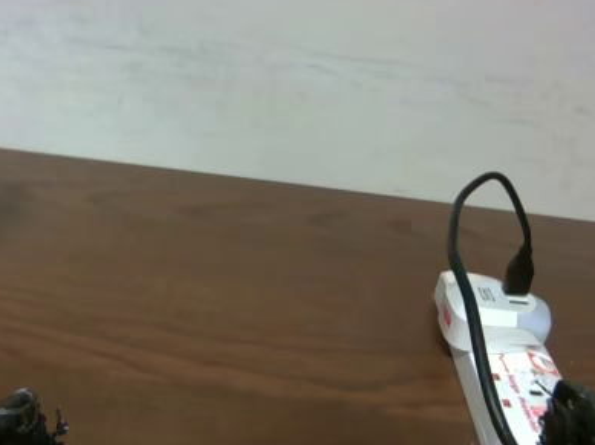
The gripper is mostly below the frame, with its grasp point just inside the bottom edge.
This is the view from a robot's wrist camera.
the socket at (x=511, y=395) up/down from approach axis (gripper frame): 125 mm down
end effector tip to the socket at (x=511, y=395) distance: 243 mm
